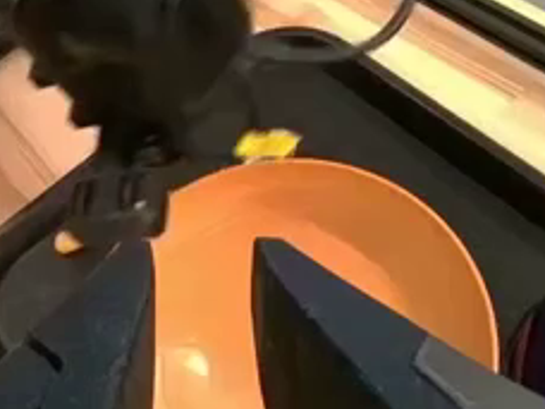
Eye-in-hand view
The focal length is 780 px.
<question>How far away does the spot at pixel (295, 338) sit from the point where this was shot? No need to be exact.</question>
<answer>~9 cm</answer>
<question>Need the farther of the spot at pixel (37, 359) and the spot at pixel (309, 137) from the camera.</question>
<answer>the spot at pixel (309, 137)</answer>
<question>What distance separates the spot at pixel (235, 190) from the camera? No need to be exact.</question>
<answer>~54 cm</answer>
